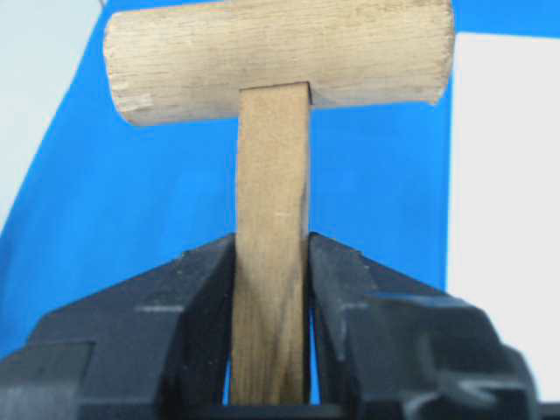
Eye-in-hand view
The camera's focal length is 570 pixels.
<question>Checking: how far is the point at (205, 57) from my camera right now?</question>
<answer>Close to 15.4 centimeters.</answer>
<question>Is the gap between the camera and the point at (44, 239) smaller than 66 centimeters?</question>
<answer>Yes</answer>
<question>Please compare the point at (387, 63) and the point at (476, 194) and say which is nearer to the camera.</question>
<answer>That would be the point at (387, 63).</answer>
